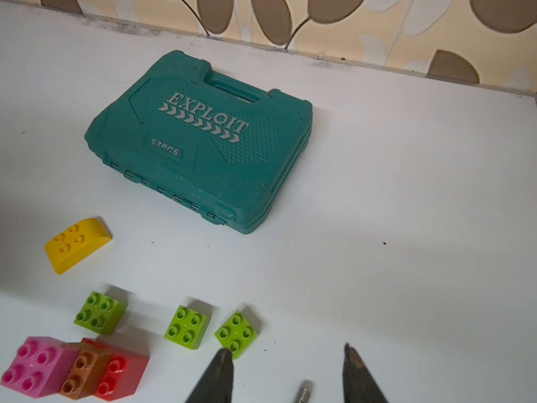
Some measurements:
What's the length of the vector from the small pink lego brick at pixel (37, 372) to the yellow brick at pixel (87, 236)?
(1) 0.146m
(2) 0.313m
(1)
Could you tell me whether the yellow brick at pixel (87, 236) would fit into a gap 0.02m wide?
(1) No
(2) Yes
(1)
